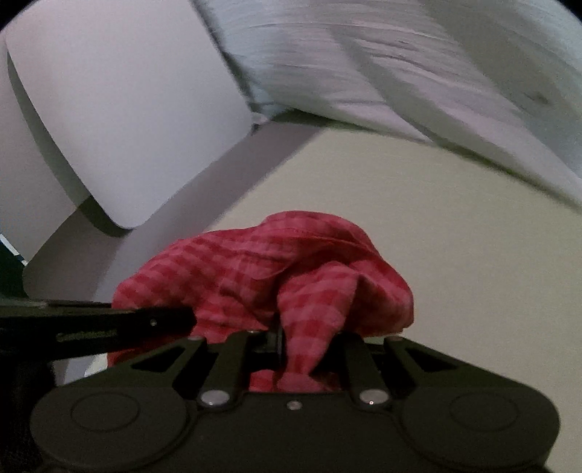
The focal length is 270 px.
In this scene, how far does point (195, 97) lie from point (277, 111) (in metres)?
0.181

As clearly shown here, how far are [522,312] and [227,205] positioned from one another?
14.69 inches

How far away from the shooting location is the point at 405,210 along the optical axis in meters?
0.275

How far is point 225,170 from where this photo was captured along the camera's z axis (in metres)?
0.440

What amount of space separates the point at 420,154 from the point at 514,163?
0.137m

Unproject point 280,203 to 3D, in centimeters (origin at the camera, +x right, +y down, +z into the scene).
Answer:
(-2.3, -5.8, 33.7)

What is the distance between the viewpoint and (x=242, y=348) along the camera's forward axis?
79 millimetres

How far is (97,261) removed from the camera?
39.0cm

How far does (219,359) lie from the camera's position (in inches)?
2.81

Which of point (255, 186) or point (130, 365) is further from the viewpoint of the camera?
point (255, 186)

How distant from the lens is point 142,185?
0.407 meters

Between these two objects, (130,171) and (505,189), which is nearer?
(505,189)

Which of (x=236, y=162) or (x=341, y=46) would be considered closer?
(x=341, y=46)

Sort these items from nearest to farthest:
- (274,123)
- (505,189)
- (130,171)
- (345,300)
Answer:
(345,300) < (505,189) < (130,171) < (274,123)

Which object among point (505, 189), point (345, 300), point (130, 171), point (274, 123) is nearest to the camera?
point (345, 300)

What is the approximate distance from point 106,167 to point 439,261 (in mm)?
490

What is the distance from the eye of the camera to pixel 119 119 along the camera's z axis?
34.1 cm

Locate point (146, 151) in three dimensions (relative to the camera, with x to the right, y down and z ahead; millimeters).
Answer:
(-261, -170, 392)

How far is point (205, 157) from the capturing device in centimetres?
47.1

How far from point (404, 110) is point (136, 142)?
439mm

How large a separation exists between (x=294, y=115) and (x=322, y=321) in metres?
0.527

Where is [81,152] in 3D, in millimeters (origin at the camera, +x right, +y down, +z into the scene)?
(-355, -158, 315)

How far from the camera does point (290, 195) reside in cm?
34.2
